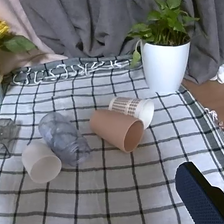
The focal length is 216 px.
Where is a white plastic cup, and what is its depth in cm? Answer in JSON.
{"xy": [41, 162], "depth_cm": 38.9}
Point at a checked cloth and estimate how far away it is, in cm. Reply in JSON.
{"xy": [101, 218], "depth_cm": 33.6}
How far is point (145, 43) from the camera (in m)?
0.527
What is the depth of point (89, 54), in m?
0.728
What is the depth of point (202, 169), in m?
0.375
